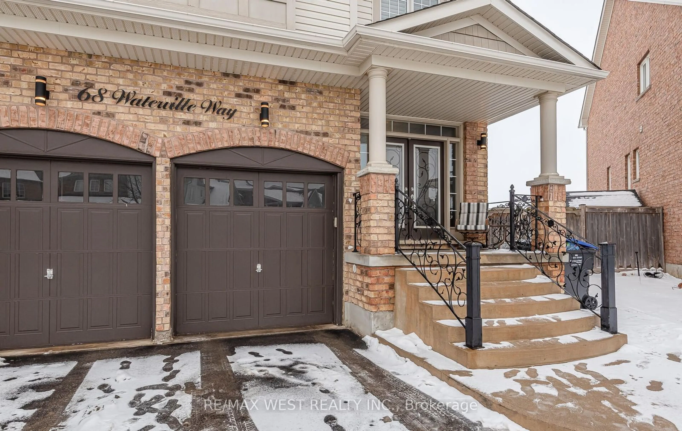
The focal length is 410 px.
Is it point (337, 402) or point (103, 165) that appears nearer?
point (337, 402)

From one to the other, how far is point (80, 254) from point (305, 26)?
393cm

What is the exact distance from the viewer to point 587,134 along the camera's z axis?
54.5 feet

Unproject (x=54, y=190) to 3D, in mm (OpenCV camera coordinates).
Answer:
(-3297, -290, 4727)

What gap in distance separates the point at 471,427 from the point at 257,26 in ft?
14.3

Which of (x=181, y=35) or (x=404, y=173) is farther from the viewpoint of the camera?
(x=404, y=173)

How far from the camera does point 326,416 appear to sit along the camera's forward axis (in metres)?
2.99

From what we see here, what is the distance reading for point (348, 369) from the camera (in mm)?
3939

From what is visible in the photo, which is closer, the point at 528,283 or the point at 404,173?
the point at 528,283

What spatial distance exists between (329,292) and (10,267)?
378 centimetres

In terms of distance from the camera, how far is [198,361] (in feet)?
13.7

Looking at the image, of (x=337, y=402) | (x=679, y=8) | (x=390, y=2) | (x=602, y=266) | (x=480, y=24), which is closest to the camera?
(x=337, y=402)

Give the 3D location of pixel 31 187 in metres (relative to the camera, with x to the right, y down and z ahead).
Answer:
(-3.51, -0.31, 4.66)

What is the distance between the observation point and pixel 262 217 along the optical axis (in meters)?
5.55

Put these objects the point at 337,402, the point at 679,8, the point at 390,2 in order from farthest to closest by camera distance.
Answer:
1. the point at 679,8
2. the point at 390,2
3. the point at 337,402

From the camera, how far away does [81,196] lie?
4.83m

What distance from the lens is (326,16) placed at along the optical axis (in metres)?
5.42

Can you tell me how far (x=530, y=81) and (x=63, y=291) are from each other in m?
6.53

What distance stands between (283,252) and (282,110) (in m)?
1.91

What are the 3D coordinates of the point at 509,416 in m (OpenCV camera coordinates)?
(1.20, 1.43, 2.91)

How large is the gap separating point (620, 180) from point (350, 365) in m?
12.7

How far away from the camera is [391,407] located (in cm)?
314

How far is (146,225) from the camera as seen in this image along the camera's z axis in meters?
5.03
